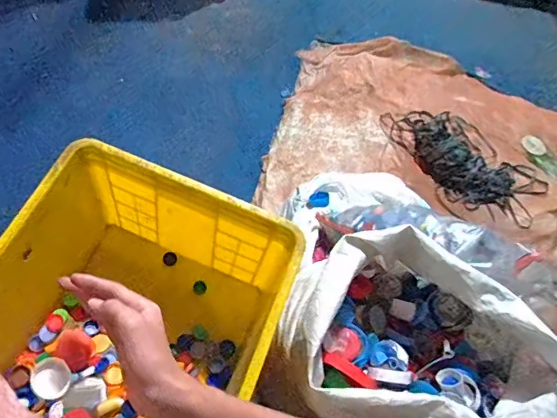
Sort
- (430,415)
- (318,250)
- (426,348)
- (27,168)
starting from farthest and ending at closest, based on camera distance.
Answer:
(27,168) > (318,250) > (426,348) > (430,415)

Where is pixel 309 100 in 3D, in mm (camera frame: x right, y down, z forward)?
(149, -557, 2358)

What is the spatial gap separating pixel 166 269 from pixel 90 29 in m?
2.00

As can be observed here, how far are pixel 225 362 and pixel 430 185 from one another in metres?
1.50

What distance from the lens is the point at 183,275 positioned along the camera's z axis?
0.99 meters

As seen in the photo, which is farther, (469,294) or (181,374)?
(469,294)

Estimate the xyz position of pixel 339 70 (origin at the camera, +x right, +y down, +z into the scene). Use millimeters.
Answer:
(325, -761, 2554)

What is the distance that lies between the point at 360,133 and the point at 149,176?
1.59 m

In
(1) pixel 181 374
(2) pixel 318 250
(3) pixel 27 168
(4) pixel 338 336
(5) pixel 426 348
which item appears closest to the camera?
(1) pixel 181 374

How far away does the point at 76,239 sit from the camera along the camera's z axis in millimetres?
947

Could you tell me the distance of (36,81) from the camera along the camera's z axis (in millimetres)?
2153

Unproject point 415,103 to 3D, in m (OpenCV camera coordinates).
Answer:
(0.656, -0.514, 2.317)

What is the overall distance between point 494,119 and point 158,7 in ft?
6.35

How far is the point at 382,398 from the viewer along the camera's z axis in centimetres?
63.5

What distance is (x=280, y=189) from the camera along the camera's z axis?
195.2cm

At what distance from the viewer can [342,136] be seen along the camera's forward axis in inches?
85.62

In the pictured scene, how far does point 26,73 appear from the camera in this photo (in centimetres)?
216.2

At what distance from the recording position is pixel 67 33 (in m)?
2.35

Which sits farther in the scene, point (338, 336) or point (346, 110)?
point (346, 110)

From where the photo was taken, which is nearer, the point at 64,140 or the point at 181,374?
the point at 181,374

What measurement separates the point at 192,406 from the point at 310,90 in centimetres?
214.4

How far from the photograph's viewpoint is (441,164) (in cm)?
204.0

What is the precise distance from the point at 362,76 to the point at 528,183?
925mm
